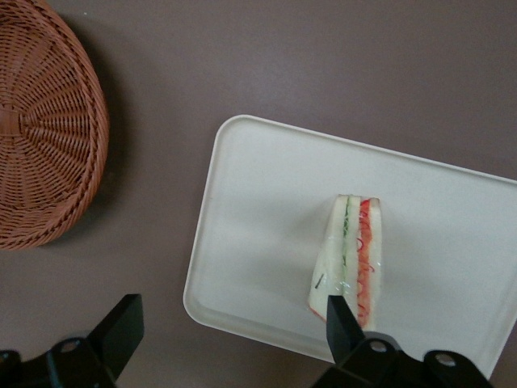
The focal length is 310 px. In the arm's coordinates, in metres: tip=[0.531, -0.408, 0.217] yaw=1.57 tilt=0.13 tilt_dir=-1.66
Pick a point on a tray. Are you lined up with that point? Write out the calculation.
Tray: pixel (277, 175)
Where the gripper would land: (272, 214)
Gap right in the picture ≈ 0.006 m
Gap up in the picture ≈ 0.046 m
Picture right, in the arm's axes = (cos(yaw), sin(yaw)) = (cos(1.57), sin(1.57)) = (0.001, 1.000)
Picture up, in the arm's axes = (-sin(yaw), cos(yaw)) = (-1.000, 0.001)
Move = gap right × picture right + gap up × picture up = 0.006 × (0.001, 1.000) + 0.046 × (-1.000, 0.001) = (-0.046, 0.006) m
Goal = tip + move = (0.531, -0.408) + (-0.046, 0.006) = (0.485, -0.402) m
Distance to move = √((-0.046)² + 0.006²) = 0.046 m
Lined up (within 0.02 m)? 0.046 ≥ 0.02, so no
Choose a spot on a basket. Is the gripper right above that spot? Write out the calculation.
Basket: pixel (52, 105)
Where the gripper would land: (272, 214)
Gap right in the picture ≈ -0.259 m
Gap up in the picture ≈ 0.131 m
Picture right, in the arm's axes = (cos(yaw), sin(yaw)) = (cos(1.57), sin(1.57)) = (0.001, 1.000)
Picture up, in the arm's axes = (-sin(yaw), cos(yaw)) = (-1.000, 0.001)
Move = gap right × picture right + gap up × picture up = -0.259 × (0.001, 1.000) + 0.131 × (-1.000, 0.001) = (-0.131, -0.259) m
Goal = tip + move = (0.531, -0.408) + (-0.131, -0.259) = (0.400, -0.667) m
Distance to move = √((-0.131)² + (-0.259)²) = 0.290 m
Lined up (within 0.02 m)? 0.290 ≥ 0.02, so no
